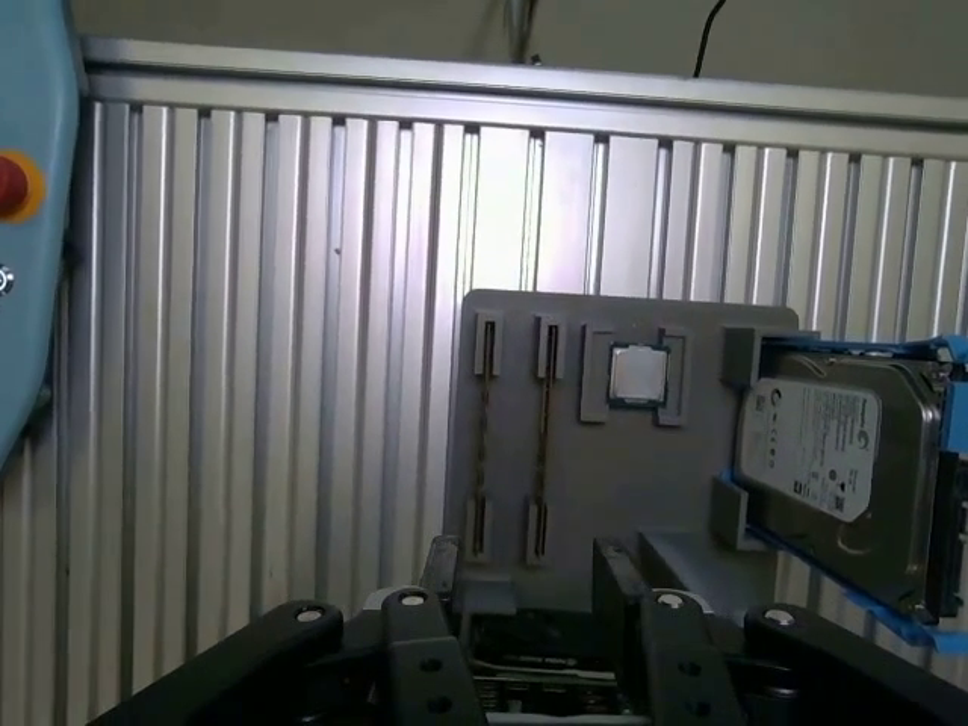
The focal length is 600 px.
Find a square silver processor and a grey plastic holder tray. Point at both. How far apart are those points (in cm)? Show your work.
Square silver processor: pixel (637, 381), depth ≈ 34.9 cm
Grey plastic holder tray: pixel (629, 469), depth ≈ 36.4 cm
Gap across the image ≈ 5.4 cm
Depth gap = 36.4 - 34.9 = 1.5 cm
Straight-line distance = √(gap across the image² + depth gap²) = √(5.4² + 1.5²) = 5.6 cm
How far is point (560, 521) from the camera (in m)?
0.365
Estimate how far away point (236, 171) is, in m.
0.353
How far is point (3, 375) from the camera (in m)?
0.318
